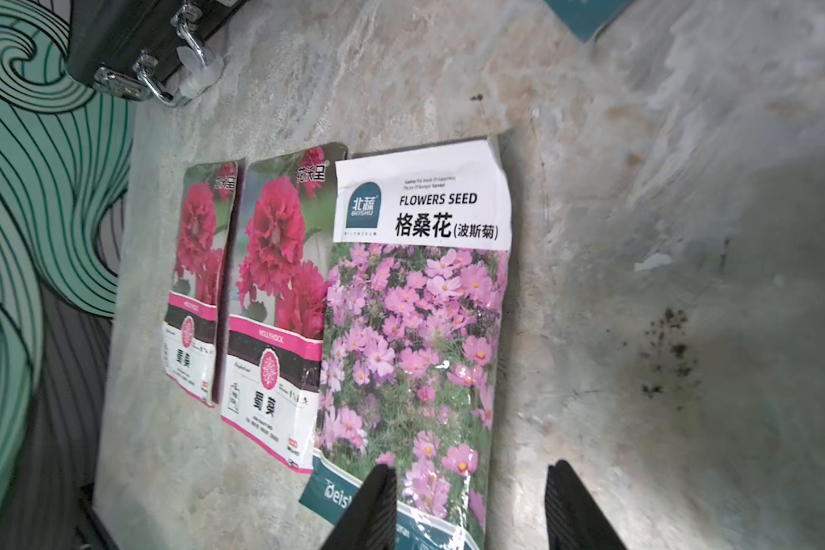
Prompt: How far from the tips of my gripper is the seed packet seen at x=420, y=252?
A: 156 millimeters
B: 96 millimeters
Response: B

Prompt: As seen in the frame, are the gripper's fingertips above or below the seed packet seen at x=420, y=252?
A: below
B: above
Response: A

